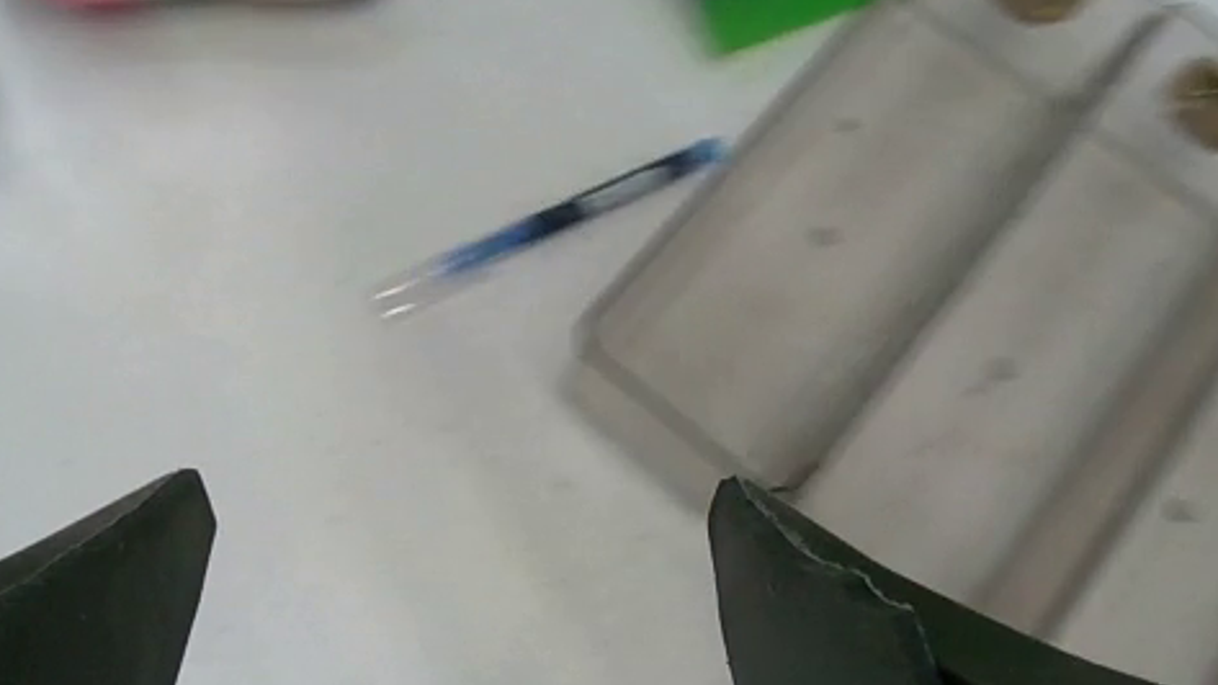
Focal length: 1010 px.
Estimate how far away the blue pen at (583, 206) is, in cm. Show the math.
Physical size ≈ 14.6 cm
Opposite edges: (376, 306), (719, 141)
Size in the image = √((719 - 376)² + (306 - 141)²) = 381 px
Distance = focal length × physical size / size in the image = 1010 × 14.6 / 381 = 38.7 cm
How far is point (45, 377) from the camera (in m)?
0.351
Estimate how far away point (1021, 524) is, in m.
0.351
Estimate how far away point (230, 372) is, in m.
0.355
